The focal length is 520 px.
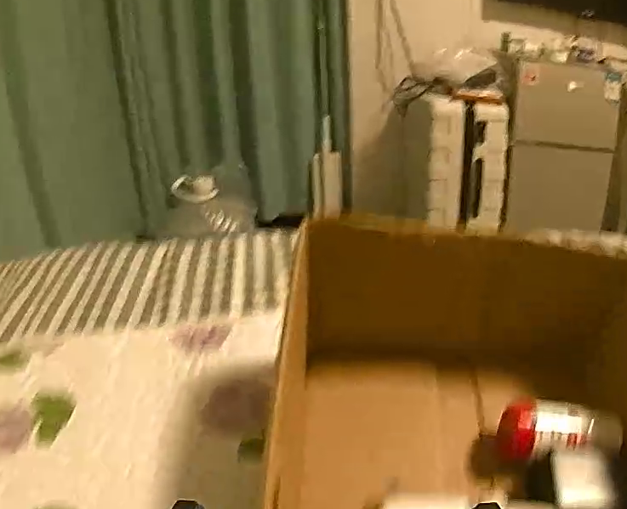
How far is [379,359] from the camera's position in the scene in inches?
14.01

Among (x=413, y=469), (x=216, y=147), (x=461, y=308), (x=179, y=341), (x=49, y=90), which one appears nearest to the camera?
(x=413, y=469)

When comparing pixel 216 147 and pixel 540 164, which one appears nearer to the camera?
pixel 540 164

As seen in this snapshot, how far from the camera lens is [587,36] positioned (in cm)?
178.8

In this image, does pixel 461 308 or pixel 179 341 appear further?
pixel 179 341

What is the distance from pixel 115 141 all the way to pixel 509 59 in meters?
1.492

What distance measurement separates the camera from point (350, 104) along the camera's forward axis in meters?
2.052

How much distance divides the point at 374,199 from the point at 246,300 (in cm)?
184.2

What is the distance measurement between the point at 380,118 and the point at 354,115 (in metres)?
0.105

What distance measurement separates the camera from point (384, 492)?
0.274m

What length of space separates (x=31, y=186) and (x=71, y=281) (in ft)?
3.657

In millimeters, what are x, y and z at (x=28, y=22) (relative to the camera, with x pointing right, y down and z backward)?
(-846, -758, -1319)

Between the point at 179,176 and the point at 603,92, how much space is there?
169.9 cm

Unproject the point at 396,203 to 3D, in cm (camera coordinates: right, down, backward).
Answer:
(34.9, -22.3, -221.2)

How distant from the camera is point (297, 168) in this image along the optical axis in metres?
2.219

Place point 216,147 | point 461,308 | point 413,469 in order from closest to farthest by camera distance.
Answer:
point 413,469
point 461,308
point 216,147

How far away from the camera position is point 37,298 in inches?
17.63

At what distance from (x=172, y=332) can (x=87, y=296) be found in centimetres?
11.6

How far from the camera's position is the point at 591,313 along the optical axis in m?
0.328

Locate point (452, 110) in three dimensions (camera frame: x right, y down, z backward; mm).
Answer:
(428, -476, -1594)

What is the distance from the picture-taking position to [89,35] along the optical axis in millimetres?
1736

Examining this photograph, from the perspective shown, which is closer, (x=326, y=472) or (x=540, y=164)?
(x=326, y=472)

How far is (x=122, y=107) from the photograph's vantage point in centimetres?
203.7
